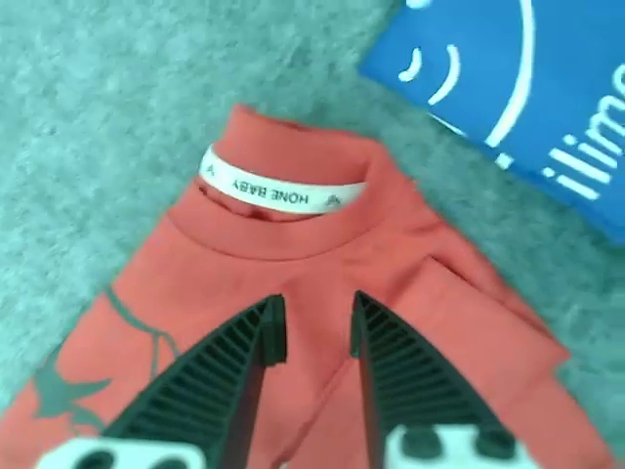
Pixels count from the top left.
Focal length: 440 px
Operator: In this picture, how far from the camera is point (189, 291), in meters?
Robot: 0.162 m
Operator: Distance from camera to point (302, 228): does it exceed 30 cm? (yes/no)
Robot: no
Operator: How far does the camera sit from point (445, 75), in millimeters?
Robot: 155 mm
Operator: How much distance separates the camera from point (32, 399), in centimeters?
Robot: 17.8 cm
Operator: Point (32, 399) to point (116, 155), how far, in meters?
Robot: 0.105 m
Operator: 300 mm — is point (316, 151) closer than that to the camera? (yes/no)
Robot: yes
